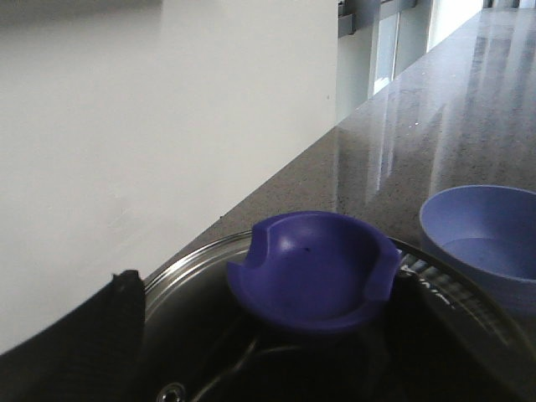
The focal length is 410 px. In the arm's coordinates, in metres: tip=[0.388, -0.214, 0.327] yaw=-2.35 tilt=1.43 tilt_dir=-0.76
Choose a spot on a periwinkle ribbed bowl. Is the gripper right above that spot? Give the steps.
Periwinkle ribbed bowl: pixel (477, 228)
Spot straight below the gripper: (269, 329)
Error right in the picture ~ 0.207 m
Error up in the picture ~ 0.272 m
Picture right, in the arm's axes = (cos(yaw), sin(yaw)) = (cos(-2.35), sin(-2.35)) = (-0.703, -0.711)
Picture up, in the arm's axes = (-sin(yaw), cos(yaw)) = (0.711, -0.703)
Move = error right * picture right + error up * picture up = 0.207 * (-0.703, -0.711) + 0.272 * (0.711, -0.703) = (0.048, -0.338) m
Goal = tip + move = (0.388, -0.214) + (0.048, -0.338) = (0.436, -0.552) m
Distance to move = sqrt(0.048**2 + (-0.338)**2) = 0.341 m
Lined up (within 0.02 m)? 0.341 >= 0.02, so no
